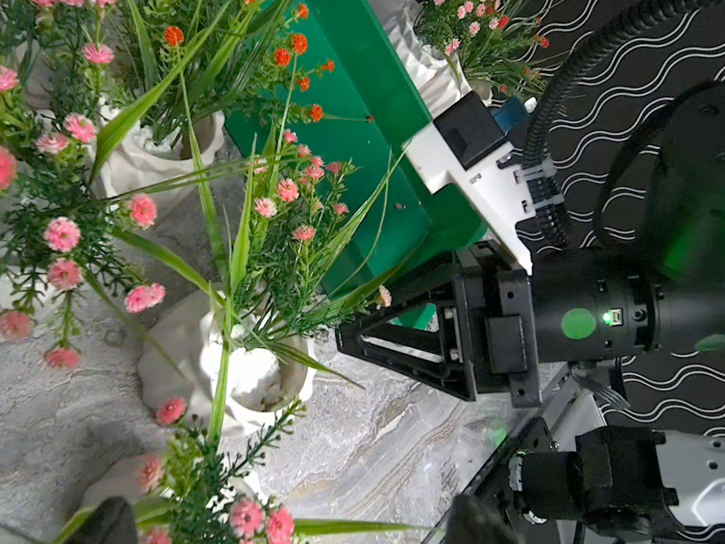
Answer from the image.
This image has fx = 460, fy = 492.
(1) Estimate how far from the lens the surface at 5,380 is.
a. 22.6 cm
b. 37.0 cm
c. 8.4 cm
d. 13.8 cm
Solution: a
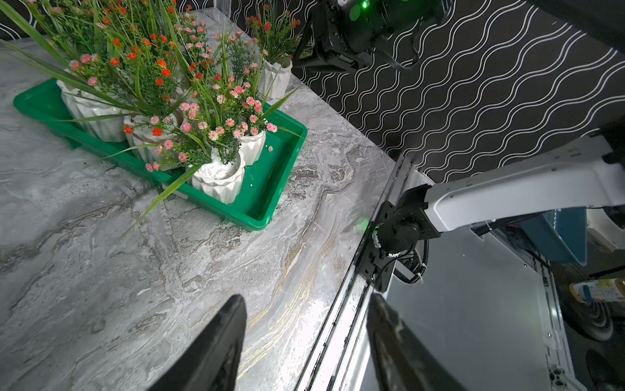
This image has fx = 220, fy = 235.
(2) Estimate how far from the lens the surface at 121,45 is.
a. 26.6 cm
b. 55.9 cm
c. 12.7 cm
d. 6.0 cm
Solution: a
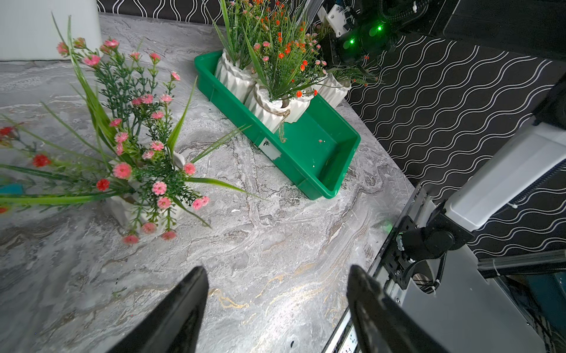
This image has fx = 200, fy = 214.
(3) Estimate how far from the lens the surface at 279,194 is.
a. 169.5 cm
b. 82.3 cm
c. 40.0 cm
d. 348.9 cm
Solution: c
